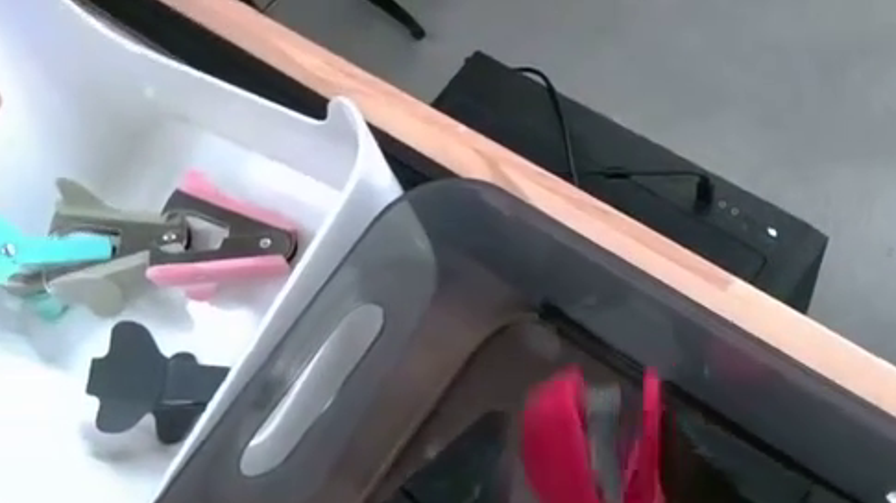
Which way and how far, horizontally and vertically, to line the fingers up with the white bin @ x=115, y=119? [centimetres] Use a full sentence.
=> Pointing the fingers straight at the white bin calls for a shift of 19.9 centimeters to the left and 5.1 centimeters up.
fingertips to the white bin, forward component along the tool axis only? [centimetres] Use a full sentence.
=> The gripper's remaining advance to be level with the white bin is 18.4 centimeters.
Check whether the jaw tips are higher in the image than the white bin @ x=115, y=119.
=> No.
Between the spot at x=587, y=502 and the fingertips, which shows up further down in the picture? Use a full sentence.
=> In the picture, the spot at x=587, y=502 appears further down.
